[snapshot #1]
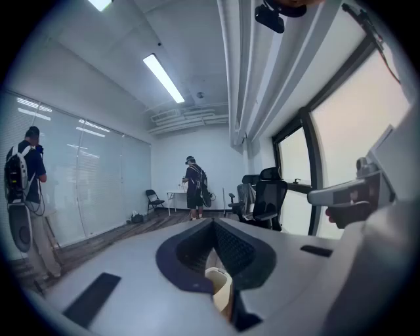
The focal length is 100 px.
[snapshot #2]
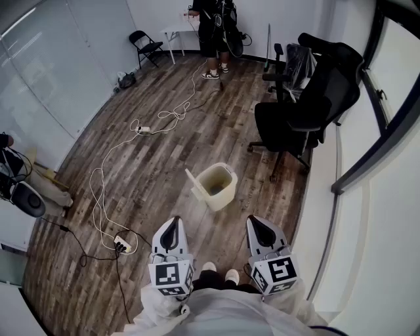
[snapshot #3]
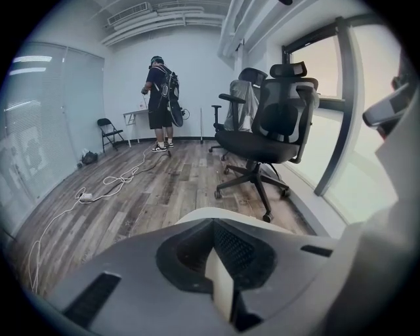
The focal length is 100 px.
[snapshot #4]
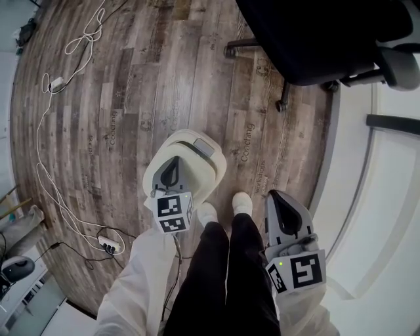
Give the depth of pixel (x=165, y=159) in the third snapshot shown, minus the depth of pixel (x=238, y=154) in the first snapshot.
-1.53 meters
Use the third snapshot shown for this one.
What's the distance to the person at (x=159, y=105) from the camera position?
around 1.23 meters
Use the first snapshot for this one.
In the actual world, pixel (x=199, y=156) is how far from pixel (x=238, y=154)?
around 1.20 meters
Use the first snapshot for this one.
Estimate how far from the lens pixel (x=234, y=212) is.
around 1.86 meters
